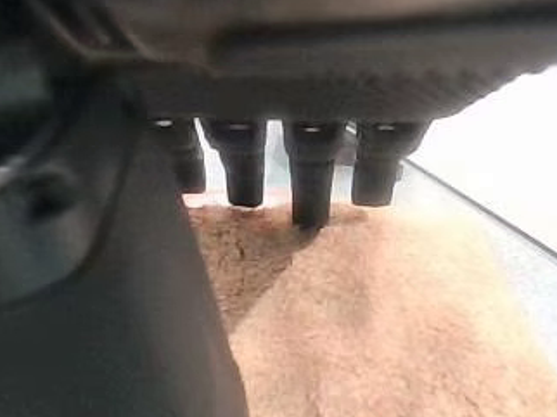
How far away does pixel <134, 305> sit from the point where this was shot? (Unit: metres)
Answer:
0.055
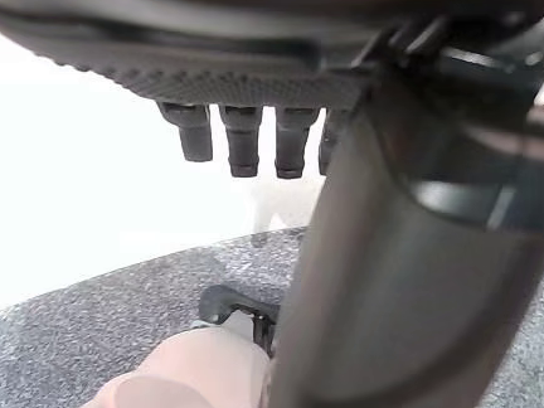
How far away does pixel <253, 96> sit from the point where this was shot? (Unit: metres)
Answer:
0.079
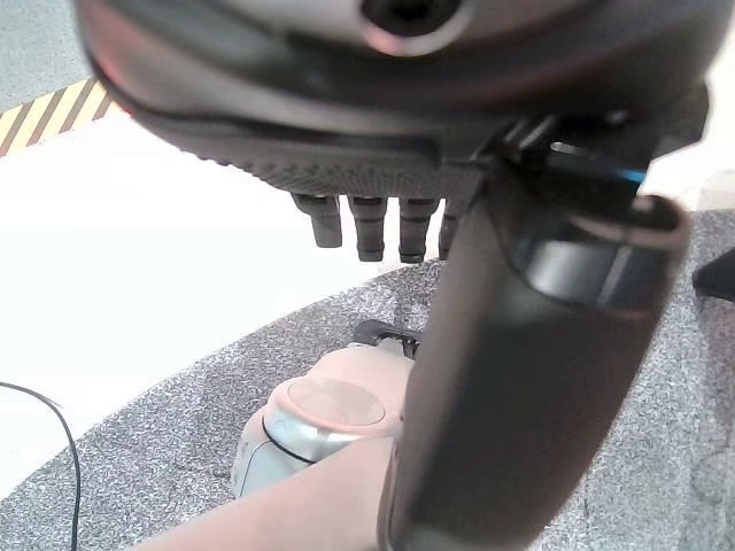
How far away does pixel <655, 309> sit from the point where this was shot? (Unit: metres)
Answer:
0.066
